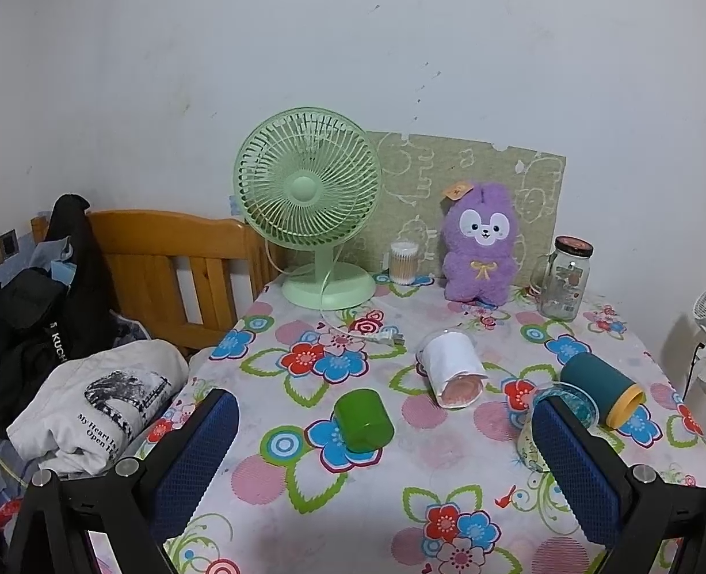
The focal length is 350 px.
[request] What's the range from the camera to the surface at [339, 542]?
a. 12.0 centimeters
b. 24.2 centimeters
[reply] b.
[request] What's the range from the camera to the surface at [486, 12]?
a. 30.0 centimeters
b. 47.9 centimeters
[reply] b.
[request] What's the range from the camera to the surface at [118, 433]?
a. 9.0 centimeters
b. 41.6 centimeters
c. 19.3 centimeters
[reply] b.
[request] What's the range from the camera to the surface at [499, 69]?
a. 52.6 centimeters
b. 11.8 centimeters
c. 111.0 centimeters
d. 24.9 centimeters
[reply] a.
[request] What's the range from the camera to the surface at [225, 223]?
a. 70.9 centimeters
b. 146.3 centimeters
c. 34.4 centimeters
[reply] a.
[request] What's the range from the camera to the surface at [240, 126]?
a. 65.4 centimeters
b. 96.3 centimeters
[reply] a.
